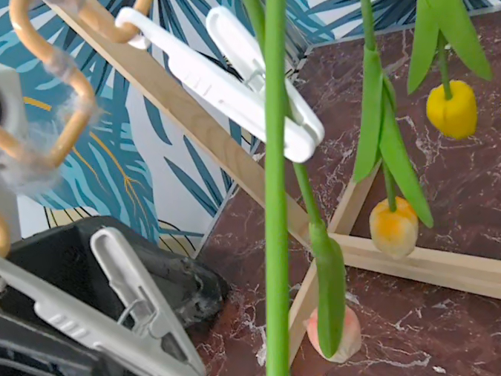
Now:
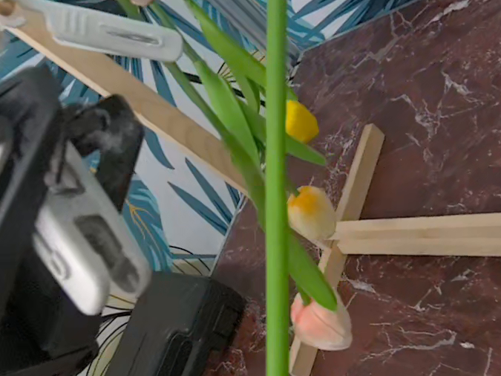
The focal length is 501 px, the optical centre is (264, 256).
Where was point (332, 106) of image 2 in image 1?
[336, 111]
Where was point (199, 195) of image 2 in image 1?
[192, 174]
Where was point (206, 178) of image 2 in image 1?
[202, 159]
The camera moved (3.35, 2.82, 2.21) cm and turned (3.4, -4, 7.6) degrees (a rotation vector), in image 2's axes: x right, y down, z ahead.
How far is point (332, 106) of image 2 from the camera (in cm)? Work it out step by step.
In image 1: (336, 111)
Lens distortion: small, but non-square pixels can throw off triangulation
Depth by eye ≈ 68.5 cm
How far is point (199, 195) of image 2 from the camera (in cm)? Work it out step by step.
In image 1: (192, 174)
Lens distortion: small, but non-square pixels can throw off triangulation
Depth by eye ≈ 81.1 cm
